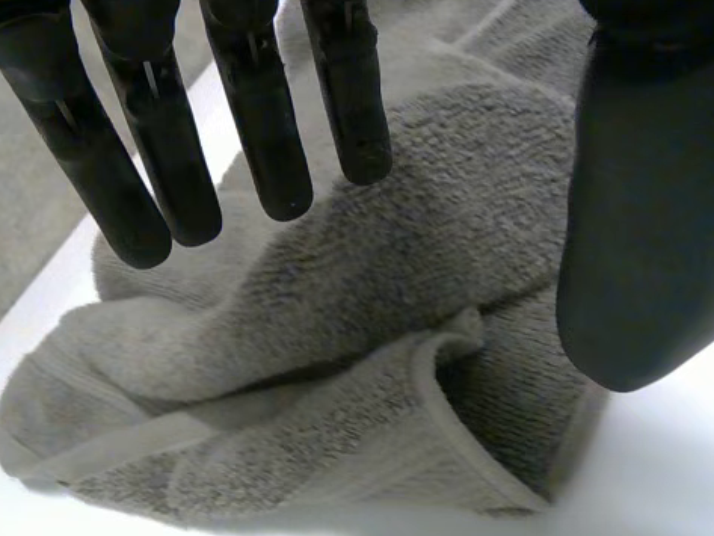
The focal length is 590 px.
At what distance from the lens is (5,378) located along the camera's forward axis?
51.9cm

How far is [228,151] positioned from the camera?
0.54 metres

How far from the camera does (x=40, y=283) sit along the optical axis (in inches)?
25.10

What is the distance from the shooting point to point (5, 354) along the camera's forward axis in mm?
560

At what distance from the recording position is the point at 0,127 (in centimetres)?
62.9

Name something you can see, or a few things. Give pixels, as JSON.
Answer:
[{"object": "bunched towel", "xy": [347, 334]}]
